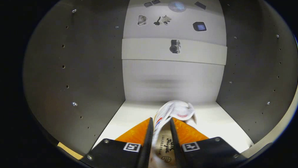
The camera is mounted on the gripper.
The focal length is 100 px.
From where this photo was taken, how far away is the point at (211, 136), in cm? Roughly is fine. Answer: 15 cm
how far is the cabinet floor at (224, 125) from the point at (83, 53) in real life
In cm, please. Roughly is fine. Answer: 35 cm
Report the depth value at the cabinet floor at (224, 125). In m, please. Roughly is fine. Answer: 0.17 m
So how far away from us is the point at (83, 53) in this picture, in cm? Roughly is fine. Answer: 12 cm
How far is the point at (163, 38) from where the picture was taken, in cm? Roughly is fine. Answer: 25 cm
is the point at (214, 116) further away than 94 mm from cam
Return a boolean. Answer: true
